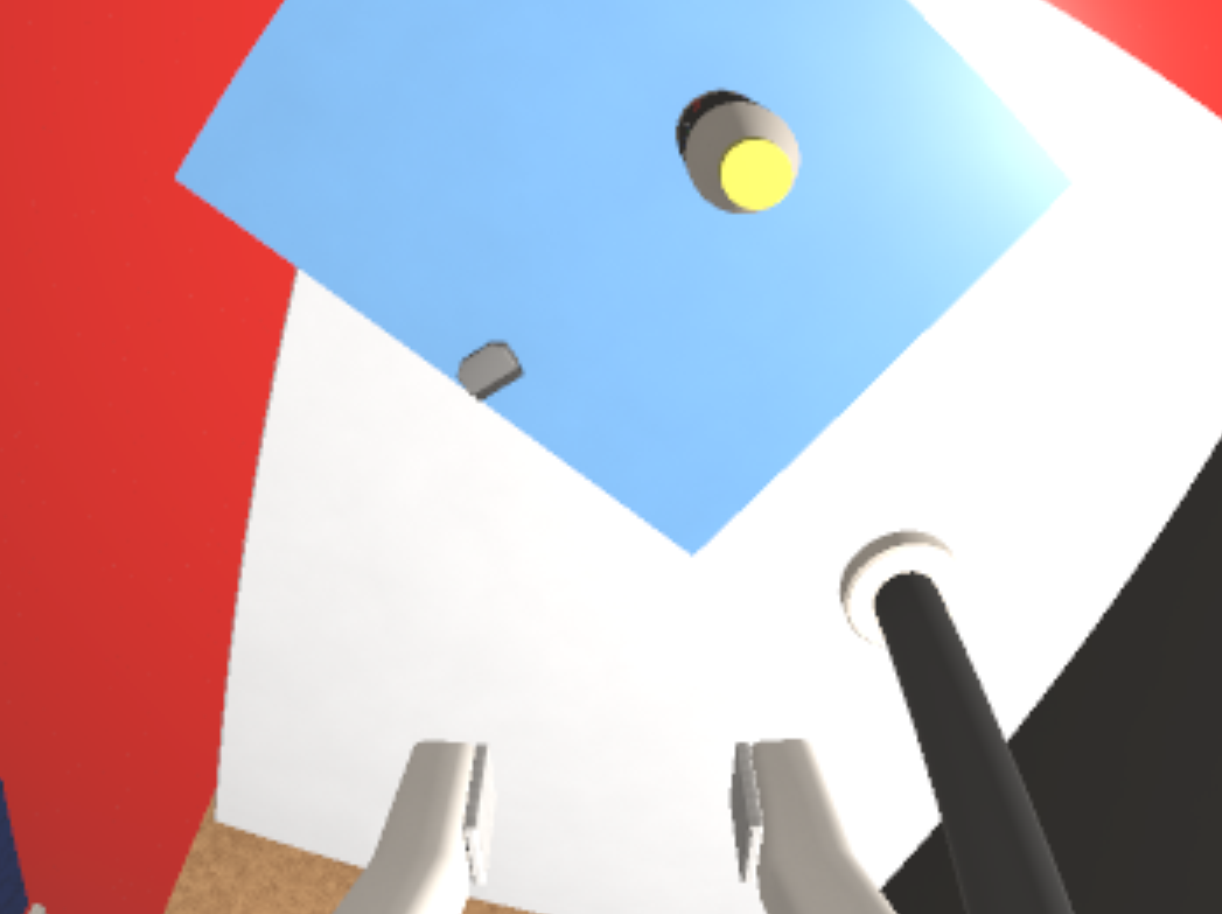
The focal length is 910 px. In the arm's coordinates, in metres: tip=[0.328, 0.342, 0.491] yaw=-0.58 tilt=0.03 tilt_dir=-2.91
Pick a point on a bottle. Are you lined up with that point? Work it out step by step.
Bottle: at (744, 159)
Going straight down, the gripper lands at: (624, 184)
Error right in the image ≈ 0.049 m
Error up in the image ≈ 0.036 m
Image right, in the arm's axes = (cos(yaw), sin(yaw)) = (cos(-0.58), sin(-0.58)) = (0.836, -0.548)
Image up, in the arm's axes = (-sin(yaw), cos(yaw)) = (0.548, 0.836)
Move = error right × image right + error up × image up = 0.049 × (0.836, -0.548) + 0.036 × (0.548, 0.836) = (0.061, 0.003) m
New position = tip + move = (0.328, 0.342) + (0.061, 0.003) = (0.389, 0.345) m
Distance to move = √(0.061² + 0.003²) = 0.061 m
Lined up (within 0.02 m)? 0.061 ≥ 0.02, so no
